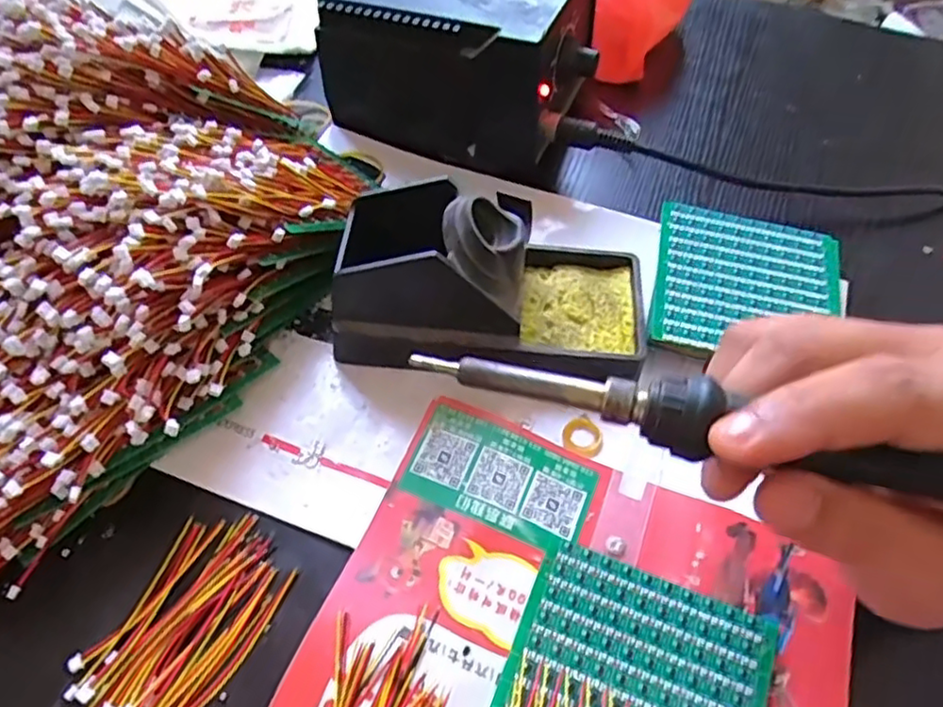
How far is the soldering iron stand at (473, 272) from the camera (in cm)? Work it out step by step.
Edge pixels: (333, 268), (640, 282)
Real size ≈ 14.7 cm
Size in the image = √((640 − 333)² + (282 − 268)²) = 307 px
Focal length ≈ 670 px
Distance from the camera = focal length × real size ÷ size in the image = 670 × 14.7 ÷ 307 = 32.1 cm
